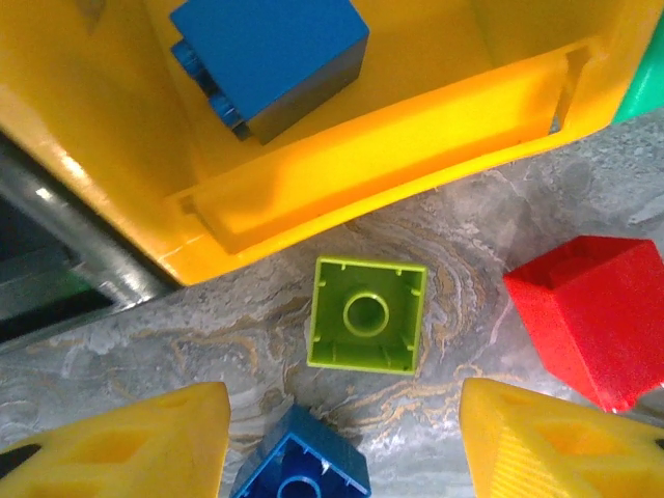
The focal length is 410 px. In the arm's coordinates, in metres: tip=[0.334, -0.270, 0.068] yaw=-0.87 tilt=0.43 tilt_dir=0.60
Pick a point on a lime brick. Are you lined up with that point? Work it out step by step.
Lime brick: pixel (368, 314)
Going straight down, the gripper lands at: (339, 370)
Gap right in the picture ≈ 0.009 m
Gap up in the picture ≈ 0.014 m
Picture right, in the arm's axes = (cos(yaw), sin(yaw)) = (cos(-0.87), sin(-0.87)) = (0.645, -0.764)
Picture up, in the arm's axes = (-sin(yaw), cos(yaw)) = (0.764, 0.645)
Move = gap right * picture right + gap up * picture up = 0.009 * (0.645, -0.764) + 0.014 * (0.764, 0.645) = (0.017, 0.002) m
New position = tip + move = (0.334, -0.270) + (0.017, 0.002) = (0.351, -0.268) m
Length of the move = sqrt(0.017^2 + 0.002^2) = 0.017 m
Lined up (within 0.02 m)? 0.017 < 0.02, so yes
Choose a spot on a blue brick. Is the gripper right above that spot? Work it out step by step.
Blue brick: pixel (272, 54)
Going straight down, the gripper lands at: (339, 370)
Gap right in the picture ≈ -0.016 m
Gap up in the picture ≈ 0.082 m
Picture right, in the arm's axes = (cos(yaw), sin(yaw)) = (cos(-0.87), sin(-0.87)) = (0.645, -0.764)
Picture up, in the arm's axes = (-sin(yaw), cos(yaw)) = (0.764, 0.645)
Move = gap right * picture right + gap up * picture up = -0.016 * (0.645, -0.764) + 0.082 * (0.764, 0.645) = (0.052, 0.065) m
New position = tip + move = (0.334, -0.270) + (0.052, 0.065) = (0.386, -0.205) m
Length of the move = sqrt(0.052^2 + 0.065^2) = 0.083 m
Lined up (within 0.02 m)? 0.083 >= 0.02, so no
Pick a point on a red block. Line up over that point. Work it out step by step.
Red block: pixel (591, 316)
Going straight down, the gripper lands at: (339, 370)
Gap right in the picture ≈ 0.068 m
Gap up in the picture ≈ 0.016 m
Picture right, in the arm's axes = (cos(yaw), sin(yaw)) = (cos(-0.87), sin(-0.87)) = (0.645, -0.764)
Picture up, in the arm's axes = (-sin(yaw), cos(yaw)) = (0.764, 0.645)
Move = gap right * picture right + gap up * picture up = 0.068 * (0.645, -0.764) + 0.016 * (0.764, 0.645) = (0.056, -0.042) m
New position = tip + move = (0.334, -0.270) + (0.056, -0.042) = (0.390, -0.312) m
Length of the move = sqrt(0.056^2 + (-0.042)^2) = 0.070 m
Lined up before moving (within 0.02 m)? 0.070 >= 0.02, so no
